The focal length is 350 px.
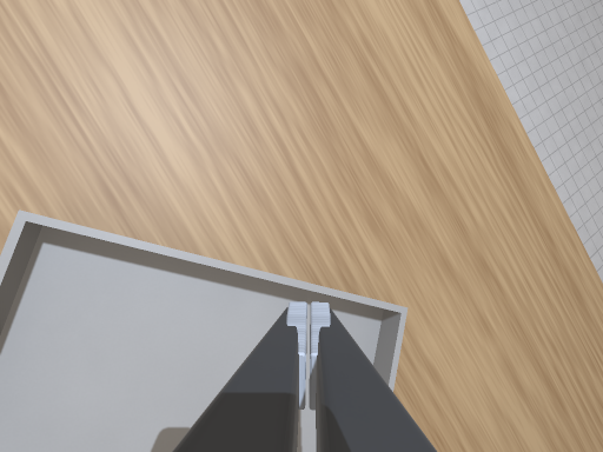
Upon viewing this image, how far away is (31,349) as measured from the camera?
0.128 m

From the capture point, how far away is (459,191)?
206 millimetres

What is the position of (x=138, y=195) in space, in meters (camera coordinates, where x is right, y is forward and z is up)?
(-0.070, 0.148, 0.013)

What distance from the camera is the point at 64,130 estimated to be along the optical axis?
0.142 m

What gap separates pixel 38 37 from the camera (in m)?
0.142

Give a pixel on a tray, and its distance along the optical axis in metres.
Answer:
(143,337), 0.141 metres

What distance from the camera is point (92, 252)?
13.8 centimetres

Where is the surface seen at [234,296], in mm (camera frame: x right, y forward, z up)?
(-30, 154, -31)

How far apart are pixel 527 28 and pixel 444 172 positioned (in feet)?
4.608

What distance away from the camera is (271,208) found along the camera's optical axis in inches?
6.57

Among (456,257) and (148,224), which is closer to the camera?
(148,224)

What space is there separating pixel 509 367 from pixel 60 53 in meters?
0.278

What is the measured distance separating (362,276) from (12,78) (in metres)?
0.174

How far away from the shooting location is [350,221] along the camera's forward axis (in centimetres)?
18.0

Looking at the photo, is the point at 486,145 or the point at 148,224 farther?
the point at 486,145

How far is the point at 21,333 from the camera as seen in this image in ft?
0.419

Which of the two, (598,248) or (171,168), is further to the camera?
(598,248)

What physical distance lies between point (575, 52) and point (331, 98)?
160.5 centimetres
